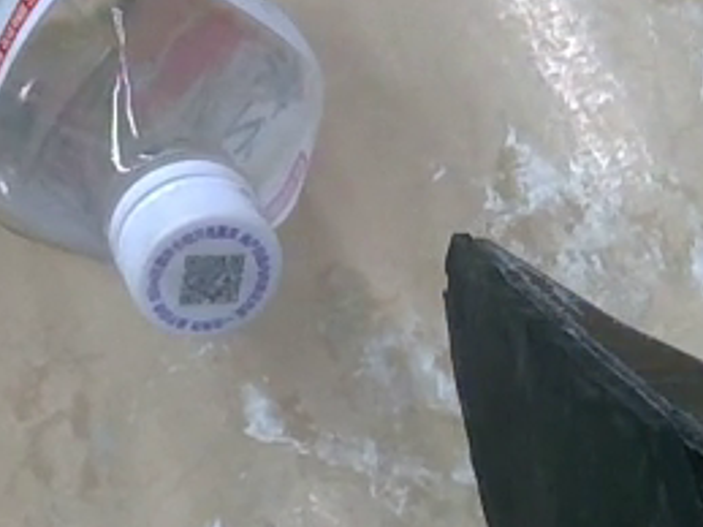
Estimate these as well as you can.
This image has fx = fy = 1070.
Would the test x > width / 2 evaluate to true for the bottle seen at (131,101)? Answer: No.
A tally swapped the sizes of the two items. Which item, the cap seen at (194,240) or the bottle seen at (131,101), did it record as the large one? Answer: The cap.
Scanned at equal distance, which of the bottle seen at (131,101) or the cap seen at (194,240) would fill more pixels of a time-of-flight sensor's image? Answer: The bottle.
